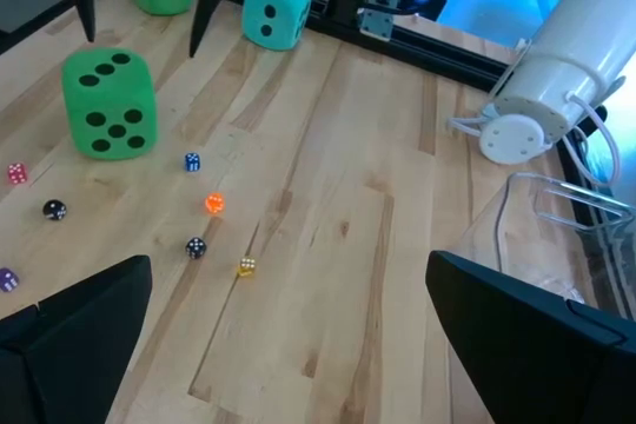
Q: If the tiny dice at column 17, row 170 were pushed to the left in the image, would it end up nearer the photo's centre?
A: No.
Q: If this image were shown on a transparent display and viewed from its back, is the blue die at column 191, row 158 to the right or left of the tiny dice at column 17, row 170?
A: Left.
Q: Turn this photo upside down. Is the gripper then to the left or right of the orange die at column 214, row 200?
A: Left.
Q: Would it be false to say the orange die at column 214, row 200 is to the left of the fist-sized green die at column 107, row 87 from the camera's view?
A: Yes.
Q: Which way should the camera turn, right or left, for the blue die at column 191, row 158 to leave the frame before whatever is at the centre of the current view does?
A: Right.
